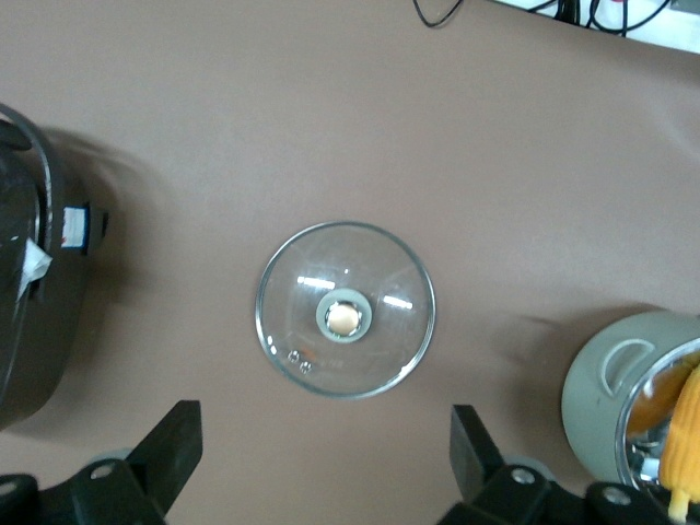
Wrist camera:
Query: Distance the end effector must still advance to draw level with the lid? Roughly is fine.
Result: 37 cm
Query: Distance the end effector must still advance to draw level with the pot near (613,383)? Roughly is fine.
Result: 30 cm
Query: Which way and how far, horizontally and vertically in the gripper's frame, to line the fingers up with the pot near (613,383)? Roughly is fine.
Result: 30 cm right, then 9 cm down
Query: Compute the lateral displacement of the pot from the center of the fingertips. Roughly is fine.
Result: 30 cm right
